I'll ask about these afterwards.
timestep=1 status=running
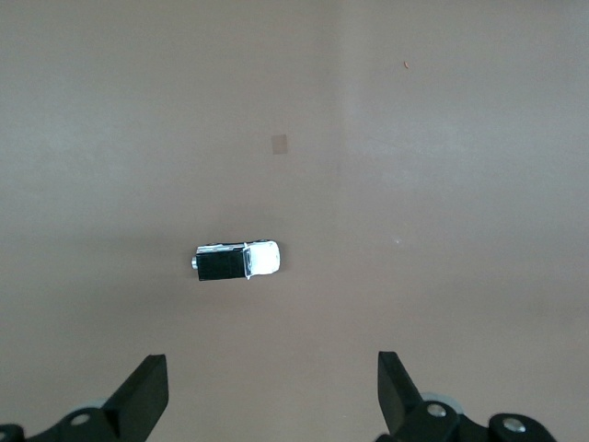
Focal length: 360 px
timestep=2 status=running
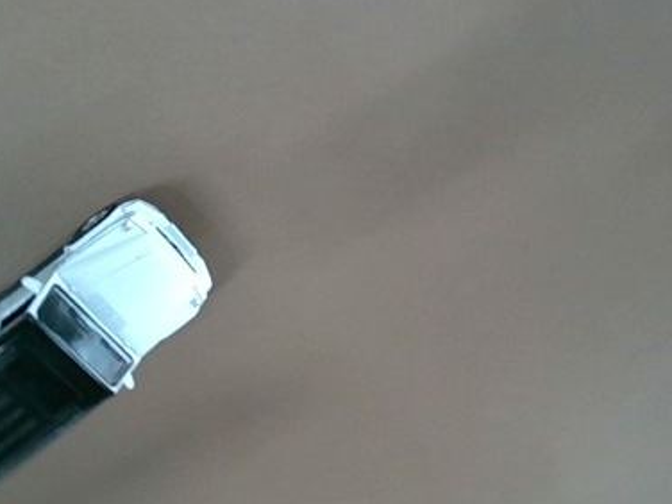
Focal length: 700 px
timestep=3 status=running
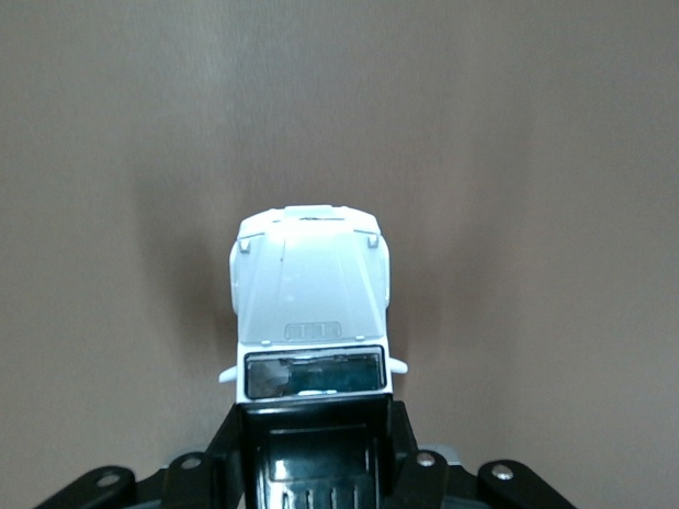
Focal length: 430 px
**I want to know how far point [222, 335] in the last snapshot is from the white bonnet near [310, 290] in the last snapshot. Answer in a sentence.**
I get 50 mm.

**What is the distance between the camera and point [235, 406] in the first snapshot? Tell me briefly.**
613 mm from the camera.

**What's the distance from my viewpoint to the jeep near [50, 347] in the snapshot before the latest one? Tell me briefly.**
Roughly 240 mm from the viewpoint.

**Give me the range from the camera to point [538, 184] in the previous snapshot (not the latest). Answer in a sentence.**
The camera is 313 mm from point [538, 184] in the previous snapshot (not the latest).

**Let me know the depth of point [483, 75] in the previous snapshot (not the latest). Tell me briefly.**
Depth: 292 mm.

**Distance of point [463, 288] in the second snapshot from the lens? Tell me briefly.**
Close to 322 mm.

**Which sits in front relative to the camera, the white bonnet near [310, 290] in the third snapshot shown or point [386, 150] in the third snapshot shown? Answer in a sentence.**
The white bonnet near [310, 290] in the third snapshot shown is in front.

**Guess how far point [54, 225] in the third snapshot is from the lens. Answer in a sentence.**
I'd estimate 150 mm.

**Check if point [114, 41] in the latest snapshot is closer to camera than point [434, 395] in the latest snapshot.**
yep

